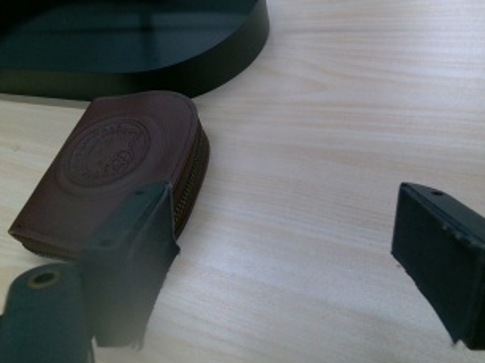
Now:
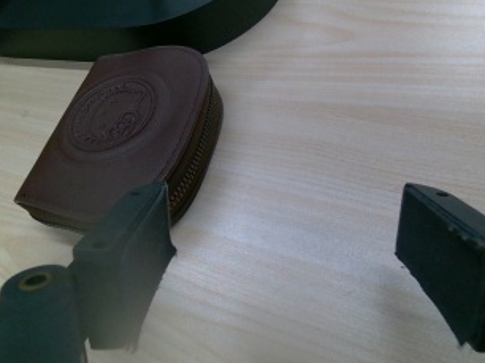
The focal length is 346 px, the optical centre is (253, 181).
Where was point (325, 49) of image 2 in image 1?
[301, 98]
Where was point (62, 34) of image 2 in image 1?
[59, 75]
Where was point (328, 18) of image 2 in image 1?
[304, 71]
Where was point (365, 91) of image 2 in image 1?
[336, 136]
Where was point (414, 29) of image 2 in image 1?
[378, 84]
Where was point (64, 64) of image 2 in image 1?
[57, 102]
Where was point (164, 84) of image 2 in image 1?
[156, 126]
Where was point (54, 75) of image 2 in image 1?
[47, 112]
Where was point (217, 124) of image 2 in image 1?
[204, 163]
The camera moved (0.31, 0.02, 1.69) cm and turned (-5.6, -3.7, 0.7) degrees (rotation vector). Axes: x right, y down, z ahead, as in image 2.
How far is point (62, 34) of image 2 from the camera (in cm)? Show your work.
Same point in image 1: (59, 75)
Lens distortion: small
With the camera's turn undone = (59, 75) rotated by (5.6, 3.7, -0.7) degrees = (80, 43)
Parallax in x = 80 - 62 = 18 px
Pixels from centre = 80 - 253 = -173 px
Depth = (focal length · move right - pixels from centre · move ahead) / parallax = (346 · 0.31 - (-173) · 1.69) / 18 = (107.26 - (-292.37)) / 18 = 399.63 / 18 = 22.2 cm
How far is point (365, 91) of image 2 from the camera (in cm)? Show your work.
Same point in image 1: (336, 136)
Lens distortion: small
With the camera's turn undone = (336, 136) rotated by (5.6, 3.7, -0.7) degrees = (361, 99)
Parallax in y = 99 - 91 = 8 px, too small to triangulate
Depth by eye ≈ 17.4 cm
